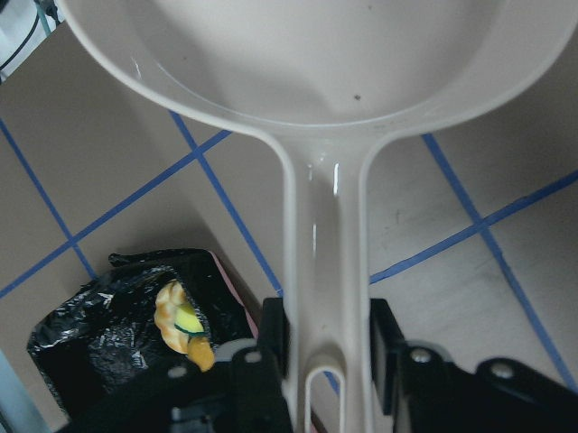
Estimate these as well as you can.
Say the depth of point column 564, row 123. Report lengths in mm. 405
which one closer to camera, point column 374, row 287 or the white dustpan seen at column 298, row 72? white dustpan seen at column 298, row 72
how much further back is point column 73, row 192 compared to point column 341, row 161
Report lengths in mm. 389
